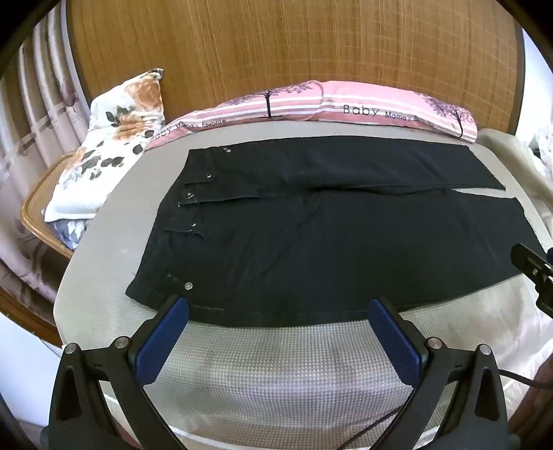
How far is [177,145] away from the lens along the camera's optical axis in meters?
0.510

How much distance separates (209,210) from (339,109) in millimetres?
402

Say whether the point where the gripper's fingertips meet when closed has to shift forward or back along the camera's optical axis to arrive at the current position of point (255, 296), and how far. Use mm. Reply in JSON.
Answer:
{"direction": "forward", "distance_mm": 83}

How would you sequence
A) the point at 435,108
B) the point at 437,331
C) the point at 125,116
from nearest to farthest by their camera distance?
the point at 437,331, the point at 435,108, the point at 125,116

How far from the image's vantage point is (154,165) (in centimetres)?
46.4

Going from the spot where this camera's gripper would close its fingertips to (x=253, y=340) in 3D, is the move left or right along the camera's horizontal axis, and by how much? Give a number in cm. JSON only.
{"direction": "left", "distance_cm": 2.2}

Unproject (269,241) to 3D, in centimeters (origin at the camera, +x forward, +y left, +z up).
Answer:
(25.8, 0.9, -1.0)

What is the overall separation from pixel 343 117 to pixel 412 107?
0.206 metres

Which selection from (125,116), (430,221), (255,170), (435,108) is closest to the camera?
(430,221)

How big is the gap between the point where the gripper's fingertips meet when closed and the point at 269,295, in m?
0.088

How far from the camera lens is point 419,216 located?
26.1 centimetres

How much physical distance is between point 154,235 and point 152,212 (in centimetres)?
8.6

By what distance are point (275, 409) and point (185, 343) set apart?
0.112 m

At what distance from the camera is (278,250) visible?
248mm

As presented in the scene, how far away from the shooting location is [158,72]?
512mm

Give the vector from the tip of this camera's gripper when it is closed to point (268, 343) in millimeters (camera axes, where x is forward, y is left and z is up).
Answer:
(51, 8, -69)

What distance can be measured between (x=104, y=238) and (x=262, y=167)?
1.110 feet

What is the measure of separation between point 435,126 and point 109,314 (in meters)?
0.824

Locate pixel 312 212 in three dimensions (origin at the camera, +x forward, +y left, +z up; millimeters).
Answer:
(282, -47, 29)

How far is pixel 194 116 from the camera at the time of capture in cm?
51.0

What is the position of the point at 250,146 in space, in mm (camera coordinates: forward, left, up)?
(419, 56, 183)

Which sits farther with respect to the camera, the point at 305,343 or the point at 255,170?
the point at 255,170

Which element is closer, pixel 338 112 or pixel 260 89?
pixel 338 112

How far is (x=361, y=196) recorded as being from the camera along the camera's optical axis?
294mm

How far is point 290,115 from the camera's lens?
1.592 feet

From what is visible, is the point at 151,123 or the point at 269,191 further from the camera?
the point at 151,123

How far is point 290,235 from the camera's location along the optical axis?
0.260 metres
